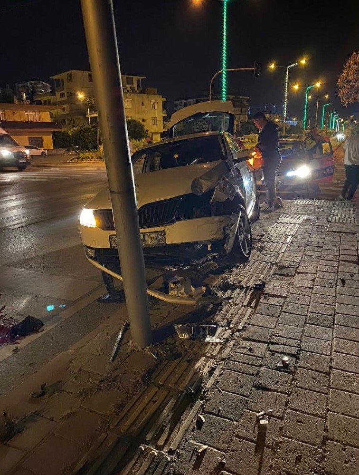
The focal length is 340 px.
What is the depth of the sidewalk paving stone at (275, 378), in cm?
258.8
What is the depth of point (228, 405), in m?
2.38
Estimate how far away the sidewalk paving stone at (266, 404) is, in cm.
238.9
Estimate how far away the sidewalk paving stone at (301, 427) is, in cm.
215.6
